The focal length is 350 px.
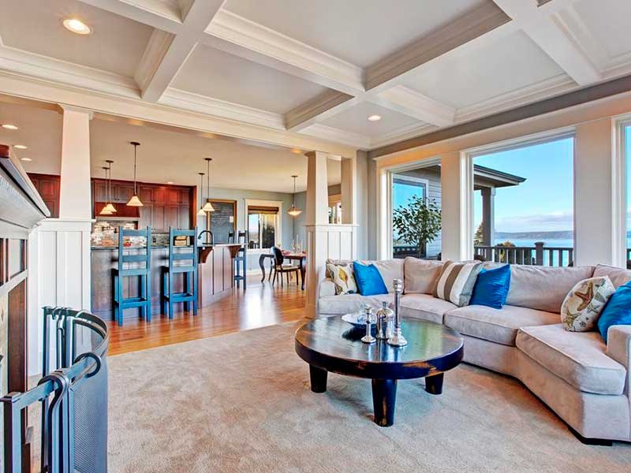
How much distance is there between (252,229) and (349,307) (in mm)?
7401

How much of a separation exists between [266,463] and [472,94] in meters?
3.83

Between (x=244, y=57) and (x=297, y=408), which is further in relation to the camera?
(x=244, y=57)

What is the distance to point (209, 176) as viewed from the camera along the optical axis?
8.38 metres

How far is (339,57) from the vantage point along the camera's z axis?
296 centimetres

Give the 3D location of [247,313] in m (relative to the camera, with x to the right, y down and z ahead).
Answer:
(-1.01, 1.14, 5.12)

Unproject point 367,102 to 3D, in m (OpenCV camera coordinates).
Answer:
(0.58, -1.48, 3.81)

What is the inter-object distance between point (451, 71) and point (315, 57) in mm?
1277

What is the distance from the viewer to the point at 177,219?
9.59 meters

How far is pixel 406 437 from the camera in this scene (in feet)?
6.39

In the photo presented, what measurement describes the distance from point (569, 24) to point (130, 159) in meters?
6.80

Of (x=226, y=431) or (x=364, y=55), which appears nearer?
(x=226, y=431)

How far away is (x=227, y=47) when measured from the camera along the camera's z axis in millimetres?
2549

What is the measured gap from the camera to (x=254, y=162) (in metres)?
6.84

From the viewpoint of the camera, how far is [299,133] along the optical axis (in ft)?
15.3

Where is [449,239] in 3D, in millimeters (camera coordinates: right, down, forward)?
(1727, 36, 4457)

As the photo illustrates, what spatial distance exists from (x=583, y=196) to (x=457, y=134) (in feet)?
5.25

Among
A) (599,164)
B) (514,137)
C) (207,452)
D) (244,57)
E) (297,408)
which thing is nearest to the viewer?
(207,452)

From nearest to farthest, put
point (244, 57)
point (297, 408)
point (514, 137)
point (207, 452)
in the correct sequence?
point (207, 452) → point (297, 408) → point (244, 57) → point (514, 137)

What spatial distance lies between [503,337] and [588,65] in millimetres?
2351

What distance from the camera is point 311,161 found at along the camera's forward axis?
5094 mm

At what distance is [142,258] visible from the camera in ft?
15.5

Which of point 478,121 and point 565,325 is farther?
point 478,121
